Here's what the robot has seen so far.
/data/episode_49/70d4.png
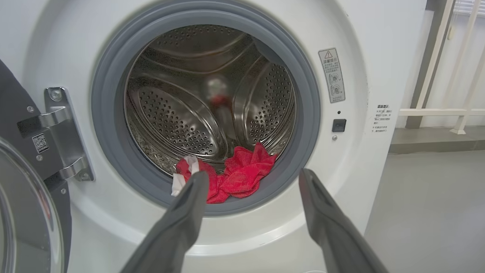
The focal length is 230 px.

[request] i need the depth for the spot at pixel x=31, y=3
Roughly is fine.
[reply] Roughly 266 mm.
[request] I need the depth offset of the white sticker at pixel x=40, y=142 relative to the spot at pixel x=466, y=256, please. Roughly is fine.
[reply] I'd say -344 mm.
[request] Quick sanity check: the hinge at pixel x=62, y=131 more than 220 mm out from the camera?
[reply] yes
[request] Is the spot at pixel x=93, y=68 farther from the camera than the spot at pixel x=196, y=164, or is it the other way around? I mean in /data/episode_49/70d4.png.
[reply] The spot at pixel x=196, y=164 is further.
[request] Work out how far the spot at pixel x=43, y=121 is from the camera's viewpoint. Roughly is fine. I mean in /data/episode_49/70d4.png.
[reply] It's roughly 290 mm from the lens.
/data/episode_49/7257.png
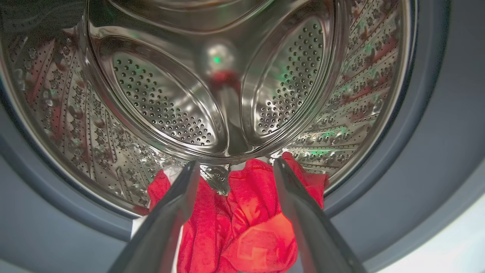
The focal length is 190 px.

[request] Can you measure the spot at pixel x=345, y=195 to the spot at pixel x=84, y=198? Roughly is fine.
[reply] approx 252 mm
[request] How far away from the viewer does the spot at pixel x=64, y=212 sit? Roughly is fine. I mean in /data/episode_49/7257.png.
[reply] Its depth is about 156 mm.
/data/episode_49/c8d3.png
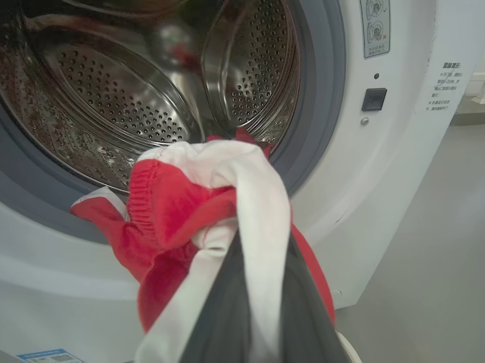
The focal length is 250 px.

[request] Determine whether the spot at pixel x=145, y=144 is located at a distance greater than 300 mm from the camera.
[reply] yes
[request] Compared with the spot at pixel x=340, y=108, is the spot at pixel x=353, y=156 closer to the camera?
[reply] no
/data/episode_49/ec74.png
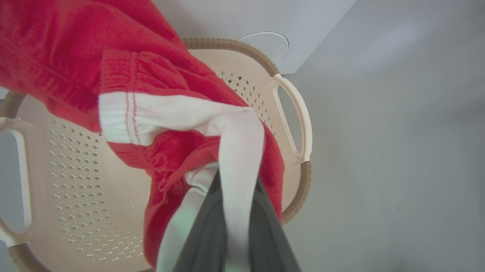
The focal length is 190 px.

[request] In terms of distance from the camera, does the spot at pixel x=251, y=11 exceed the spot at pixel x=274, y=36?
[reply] no
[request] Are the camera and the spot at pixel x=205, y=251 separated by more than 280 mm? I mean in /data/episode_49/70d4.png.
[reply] yes
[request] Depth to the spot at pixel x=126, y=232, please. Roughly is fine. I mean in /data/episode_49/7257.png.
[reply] Depth: 180 mm.
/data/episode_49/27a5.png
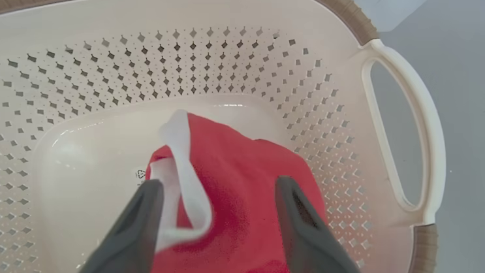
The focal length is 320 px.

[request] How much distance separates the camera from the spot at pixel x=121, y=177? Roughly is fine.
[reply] I'd say 293 mm.
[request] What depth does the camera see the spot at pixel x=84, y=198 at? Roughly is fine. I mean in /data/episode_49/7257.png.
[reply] Depth: 179 mm.
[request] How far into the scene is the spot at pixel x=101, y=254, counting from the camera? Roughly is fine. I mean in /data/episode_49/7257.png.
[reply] It's 154 mm away.
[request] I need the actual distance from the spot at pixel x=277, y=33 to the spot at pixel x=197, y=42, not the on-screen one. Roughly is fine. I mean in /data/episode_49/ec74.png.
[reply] About 131 mm apart.
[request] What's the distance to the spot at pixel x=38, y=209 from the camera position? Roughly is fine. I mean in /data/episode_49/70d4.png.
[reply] About 196 mm.
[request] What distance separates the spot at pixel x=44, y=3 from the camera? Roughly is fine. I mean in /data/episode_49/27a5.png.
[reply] 191 mm.
